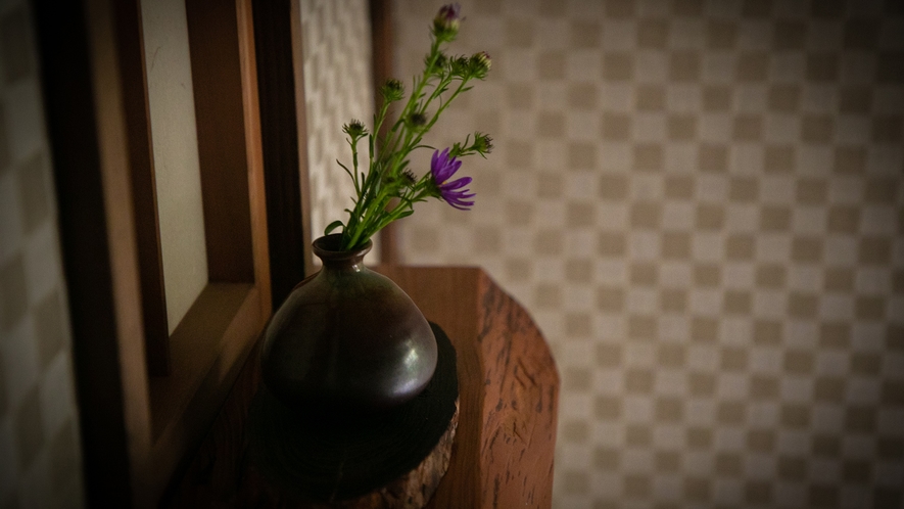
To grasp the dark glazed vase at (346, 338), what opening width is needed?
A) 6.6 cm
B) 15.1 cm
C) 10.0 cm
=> C) 10.0 cm
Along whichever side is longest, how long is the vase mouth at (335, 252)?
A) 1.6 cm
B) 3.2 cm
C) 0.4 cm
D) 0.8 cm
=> B) 3.2 cm
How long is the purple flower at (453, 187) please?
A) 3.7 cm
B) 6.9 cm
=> A) 3.7 cm
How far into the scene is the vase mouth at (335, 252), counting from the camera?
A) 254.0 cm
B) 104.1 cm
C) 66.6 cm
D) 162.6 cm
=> C) 66.6 cm
